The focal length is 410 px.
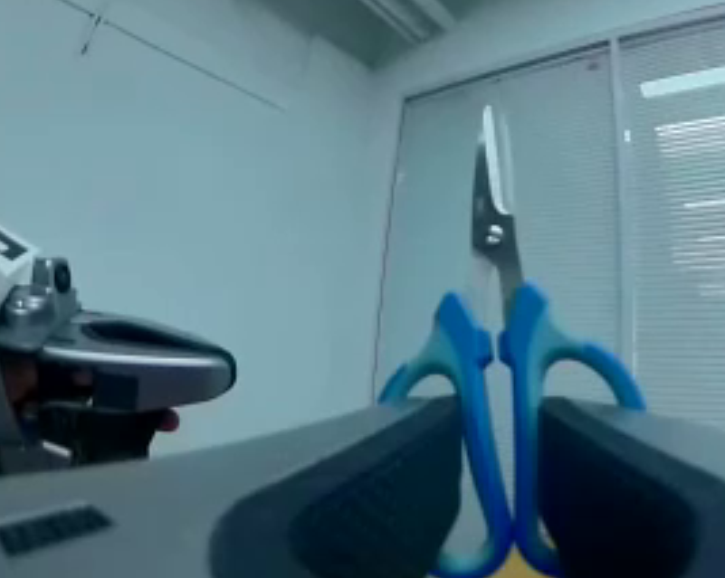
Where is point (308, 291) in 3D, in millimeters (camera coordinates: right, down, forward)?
(-237, 14, 1869)

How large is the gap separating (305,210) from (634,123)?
1.408m

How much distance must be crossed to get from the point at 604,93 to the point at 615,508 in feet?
5.049

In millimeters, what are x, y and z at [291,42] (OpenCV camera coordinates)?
(-397, -1149, 1793)

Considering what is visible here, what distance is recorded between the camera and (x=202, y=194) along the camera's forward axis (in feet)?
5.204

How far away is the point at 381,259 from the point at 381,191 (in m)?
0.334

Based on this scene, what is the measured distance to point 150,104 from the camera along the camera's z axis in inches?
56.90

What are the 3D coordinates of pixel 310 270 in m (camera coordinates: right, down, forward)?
(-0.228, -0.080, 1.876)

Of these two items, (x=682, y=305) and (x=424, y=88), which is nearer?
(x=682, y=305)

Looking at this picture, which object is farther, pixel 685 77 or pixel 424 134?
pixel 424 134

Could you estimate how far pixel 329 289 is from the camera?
1.934 meters

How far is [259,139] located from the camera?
5.657ft

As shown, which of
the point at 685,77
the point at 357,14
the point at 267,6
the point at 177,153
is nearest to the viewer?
the point at 685,77

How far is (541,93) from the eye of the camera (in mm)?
1365

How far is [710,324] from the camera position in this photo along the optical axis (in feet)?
2.951

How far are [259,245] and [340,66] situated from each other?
1.031 metres

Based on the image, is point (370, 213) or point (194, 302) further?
point (370, 213)

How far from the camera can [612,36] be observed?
111.6 centimetres

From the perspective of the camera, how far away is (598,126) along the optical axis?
1.185m

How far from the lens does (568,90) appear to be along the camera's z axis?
4.192 ft

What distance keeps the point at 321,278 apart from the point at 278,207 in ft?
1.202

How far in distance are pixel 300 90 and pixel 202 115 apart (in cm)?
49.7

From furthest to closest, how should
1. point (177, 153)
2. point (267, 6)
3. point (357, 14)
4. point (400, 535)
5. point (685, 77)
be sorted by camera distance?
point (357, 14) → point (267, 6) → point (177, 153) → point (685, 77) → point (400, 535)
